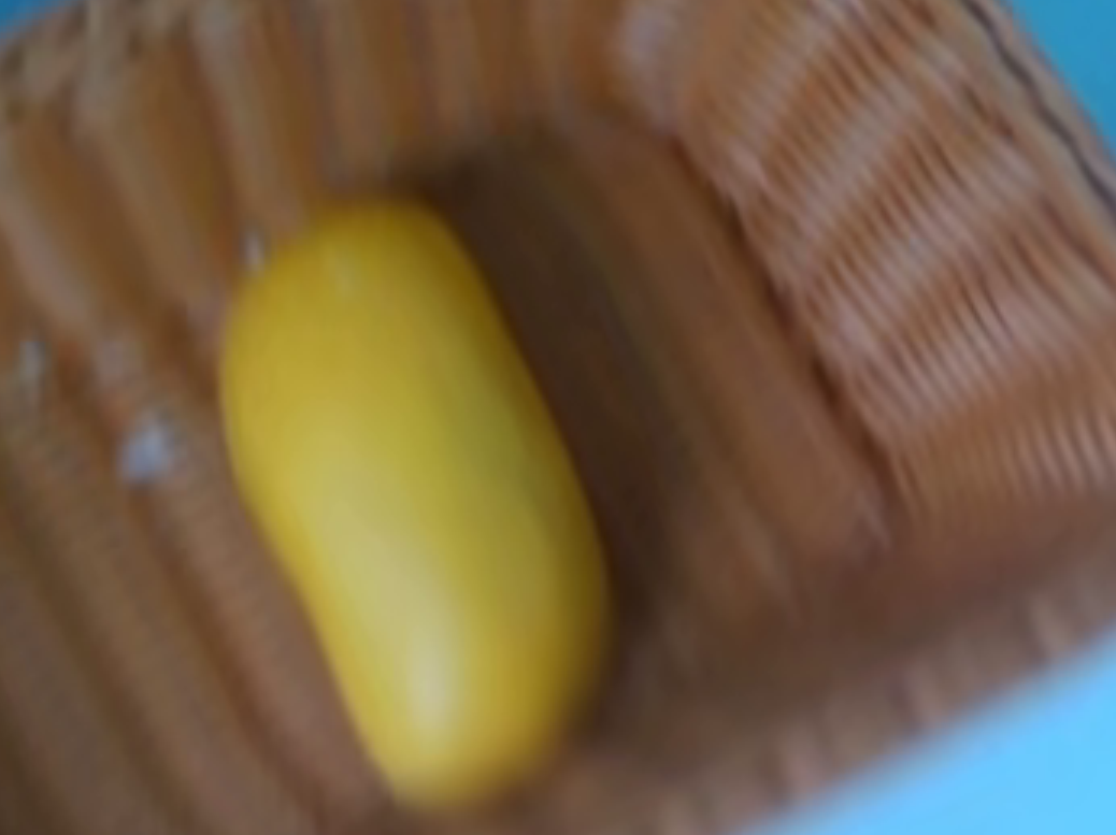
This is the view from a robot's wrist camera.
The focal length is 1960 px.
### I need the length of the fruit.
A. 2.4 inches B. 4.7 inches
B. 4.7 inches

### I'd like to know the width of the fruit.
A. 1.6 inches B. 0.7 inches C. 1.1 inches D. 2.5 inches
D. 2.5 inches

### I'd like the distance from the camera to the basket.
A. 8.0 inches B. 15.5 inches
B. 15.5 inches

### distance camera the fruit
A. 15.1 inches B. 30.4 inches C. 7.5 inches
A. 15.1 inches

